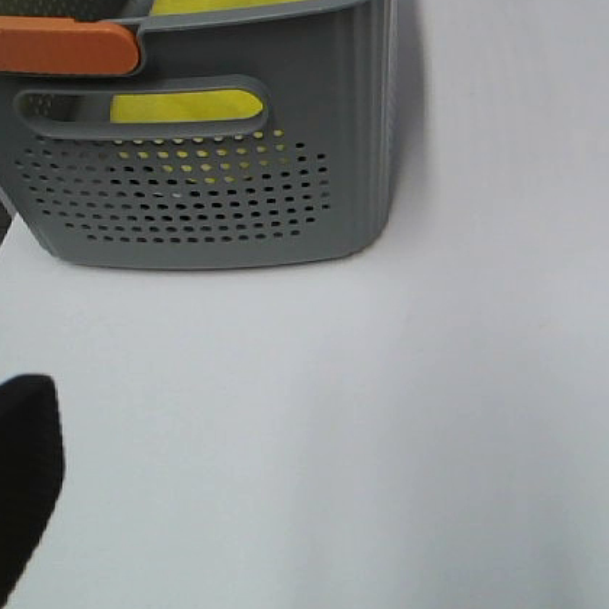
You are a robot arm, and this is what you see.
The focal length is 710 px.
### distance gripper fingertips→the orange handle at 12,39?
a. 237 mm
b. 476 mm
a. 237 mm

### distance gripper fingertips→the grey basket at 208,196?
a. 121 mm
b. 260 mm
b. 260 mm

